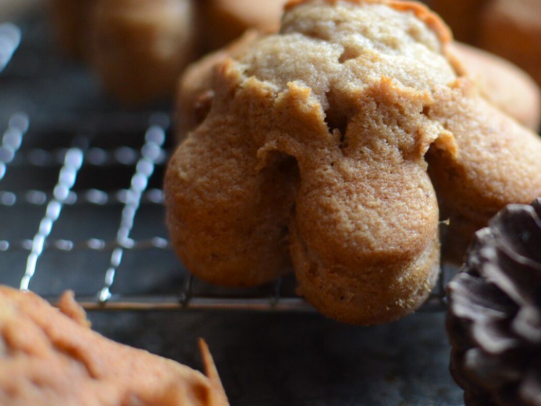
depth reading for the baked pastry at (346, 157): 22.4 centimetres.
